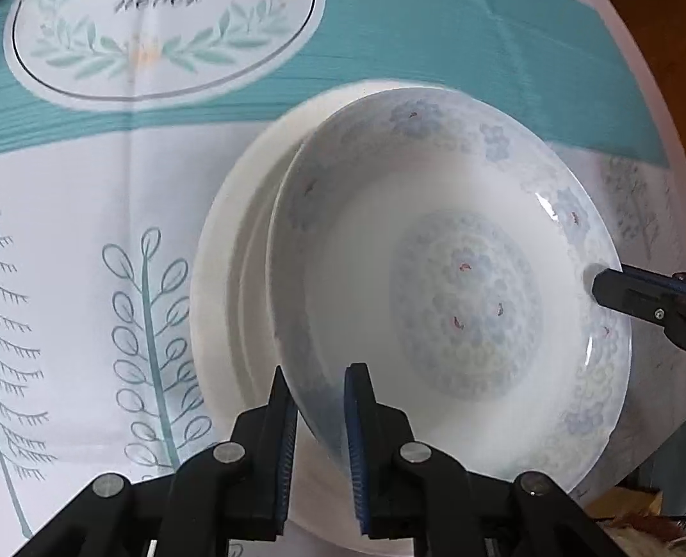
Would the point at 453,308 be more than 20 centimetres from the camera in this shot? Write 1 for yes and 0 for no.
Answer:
0
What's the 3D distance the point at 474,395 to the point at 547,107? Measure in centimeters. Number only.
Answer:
21.9
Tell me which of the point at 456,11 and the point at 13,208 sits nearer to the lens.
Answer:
point at 13,208
